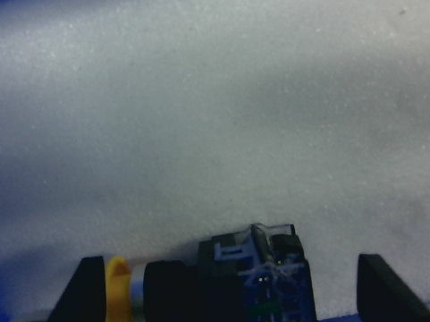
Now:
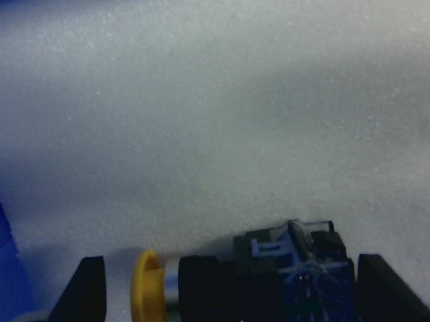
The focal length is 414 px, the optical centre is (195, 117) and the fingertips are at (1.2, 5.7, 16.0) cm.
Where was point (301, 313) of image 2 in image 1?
[262, 314]
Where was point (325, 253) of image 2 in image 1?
[285, 255]
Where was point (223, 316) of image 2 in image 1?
[186, 318]
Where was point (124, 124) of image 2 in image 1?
[86, 133]
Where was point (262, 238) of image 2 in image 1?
[226, 242]
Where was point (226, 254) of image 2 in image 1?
[189, 258]
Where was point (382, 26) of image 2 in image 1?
[333, 38]
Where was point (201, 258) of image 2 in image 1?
[168, 262]
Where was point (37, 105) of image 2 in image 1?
[1, 114]
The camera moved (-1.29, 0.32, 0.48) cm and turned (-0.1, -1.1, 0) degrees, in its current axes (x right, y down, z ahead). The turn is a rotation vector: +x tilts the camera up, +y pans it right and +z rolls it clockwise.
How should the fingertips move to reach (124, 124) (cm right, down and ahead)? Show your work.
In image 1: (86, 133)
Lens distortion: small
Corrected for the turn = (86, 133) rotated by (0.1, 1.1, 0) degrees = (94, 132)
Parallax in x = 94 - 124 = -30 px
Pixels from centre = 94 - 195 = -101 px
Depth = (focal length * move right - pixels from centre * move ahead) / parallax = (414 * (-1.29) - (-101) * 0.48) / (-30) = (-534.06 - (-48.48)) / (-30) = -485.58 / (-30) = 16.2 cm
Right of the camera = (x - centre x) * depth / focal length = (124 - 195) * 16.2 / 414 = -2.8 cm
Down from the camera = (y - centre y) * depth / focal length = (124 - 117) * 16.2 / 414 = 0.3 cm
From the fingertips = (right, down, depth) - fingertips = (-2.8, 0.3, 16.2) - (1.2, 5.7, 16.0) = (-4.0, -5.4, 0.2) cm
Is that point where the fingertips would close? no
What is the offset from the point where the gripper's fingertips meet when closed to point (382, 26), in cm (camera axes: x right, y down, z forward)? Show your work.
In image 1: (333, 38)
Lens distortion: small
Corrected for the turn = (333, 38) rotated by (0.1, 1.1, 0) degrees = (342, 37)
Parallax in x = 342 - 382 = -40 px
Pixels from centre = 342 - 195 = 147 px
Depth = (focal length * move right - pixels from centre * move ahead) / parallax = (414 * (-1.29) - 147 * 0.48) / (-40) = (-534.06 - 70.56) / (-40) = -604.62 / (-40) = 15.1 cm
Right of the camera = (x - centre x) * depth / focal length = (382 - 195) * 15.1 / 414 = 6.8 cm
Down from the camera = (y - centre y) * depth / focal length = (26 - 117) * 15.1 / 414 = -3.3 cm
From the fingertips = (right, down, depth) - fingertips = (6.8, -3.3, 15.1) - (1.2, 5.7, 16.0) = (5.6, -9.0, -0.9) cm
Is that point where the fingertips would close? no
